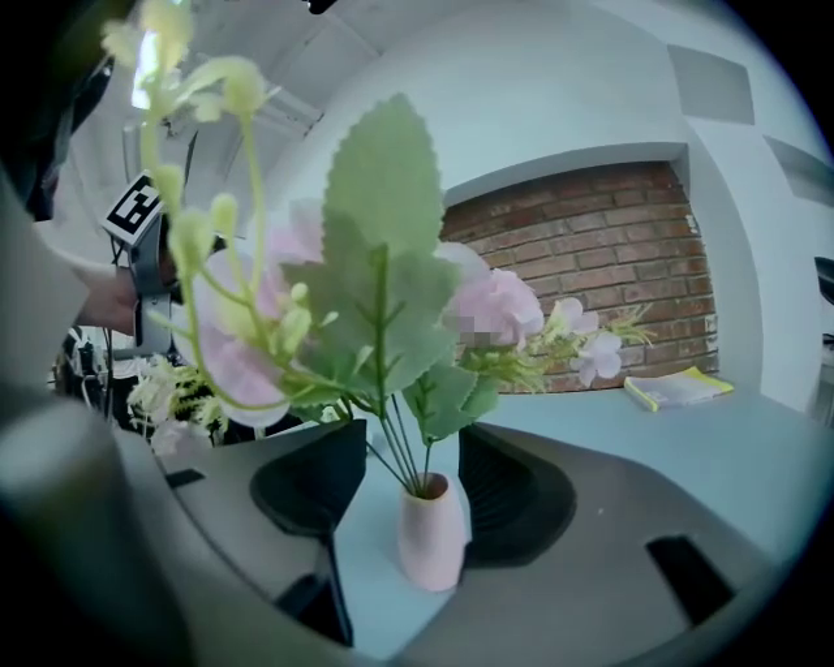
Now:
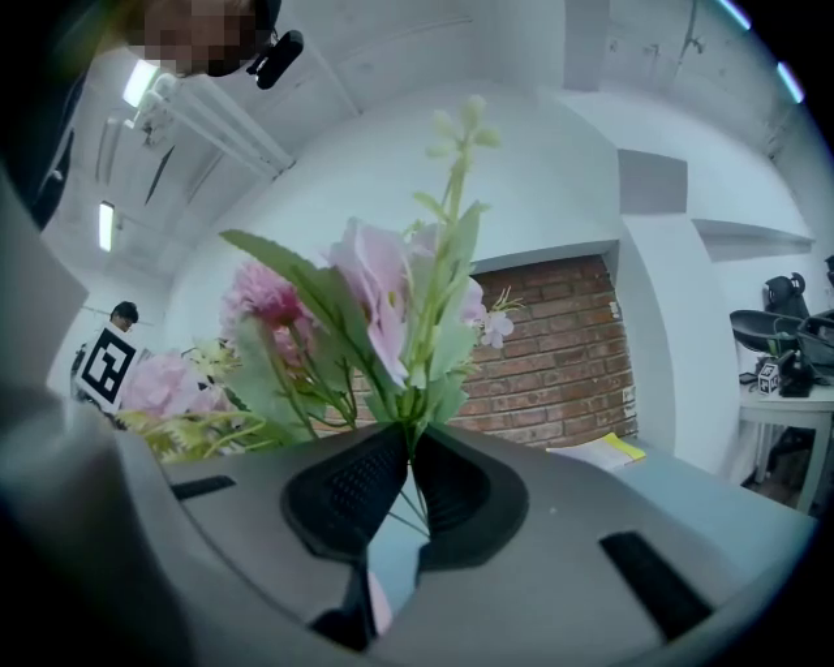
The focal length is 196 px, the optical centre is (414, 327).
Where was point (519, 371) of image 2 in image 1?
[597, 285]
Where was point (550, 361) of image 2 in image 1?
[630, 274]
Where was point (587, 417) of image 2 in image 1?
[669, 344]
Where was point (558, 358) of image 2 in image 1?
[638, 272]
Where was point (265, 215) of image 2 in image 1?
[300, 173]
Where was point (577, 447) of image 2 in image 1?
[658, 379]
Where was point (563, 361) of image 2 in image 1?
[644, 275]
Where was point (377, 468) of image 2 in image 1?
on the gripper
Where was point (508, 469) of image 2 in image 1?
on the gripper
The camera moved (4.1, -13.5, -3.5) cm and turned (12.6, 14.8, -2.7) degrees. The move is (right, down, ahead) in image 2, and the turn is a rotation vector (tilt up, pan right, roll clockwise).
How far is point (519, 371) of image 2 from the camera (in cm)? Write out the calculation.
In image 1: (597, 285)
Lens distortion: too large to triangulate
Depth by eye ≈ 60.5 cm
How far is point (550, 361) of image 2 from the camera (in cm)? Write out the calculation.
In image 1: (630, 274)
Lens distortion: too large to triangulate
Depth by eye ≈ 57.8 cm
